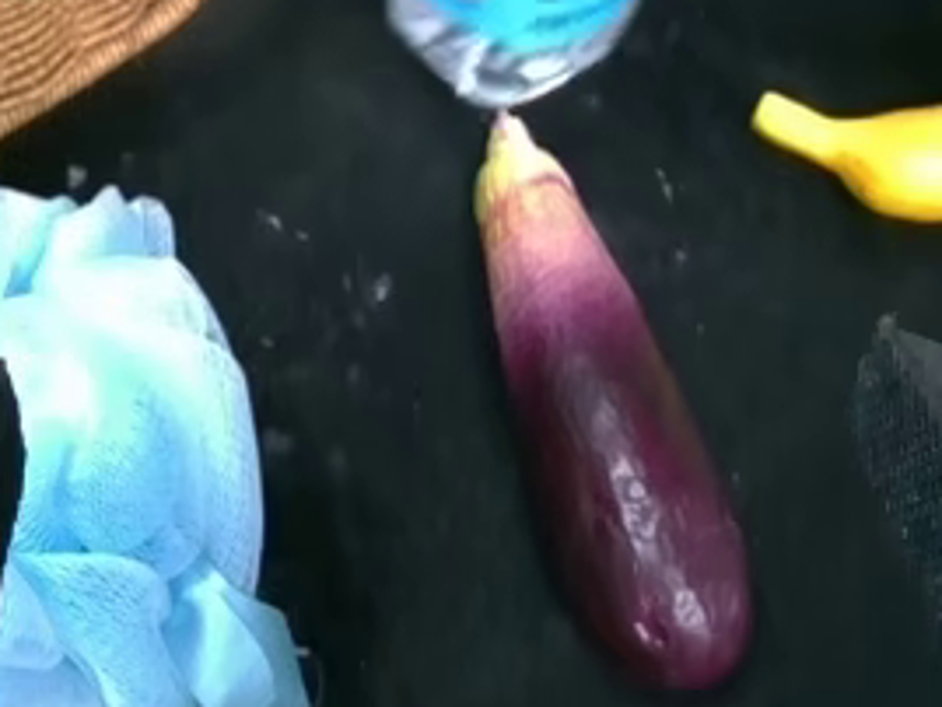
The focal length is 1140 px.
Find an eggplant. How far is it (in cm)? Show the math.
Pixel: (628, 491)
Endpoints: (519, 431), (671, 378)
Size in the image = √((671 − 519)² + (431 − 378)²) = 161 px
Real size ≈ 4.0 cm
Distance from the camera = focal length × real size ÷ size in the image = 1140 × 4.0 ÷ 161 = 28.3 cm
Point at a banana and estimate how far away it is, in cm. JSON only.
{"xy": [940, 162], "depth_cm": 33.9}
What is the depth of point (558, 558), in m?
0.285
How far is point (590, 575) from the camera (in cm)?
27.2
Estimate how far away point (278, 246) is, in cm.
31.7
